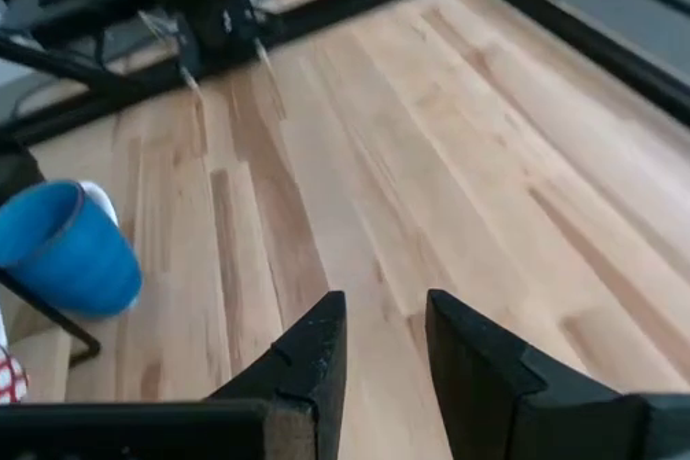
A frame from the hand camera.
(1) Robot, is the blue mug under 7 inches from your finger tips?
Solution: no
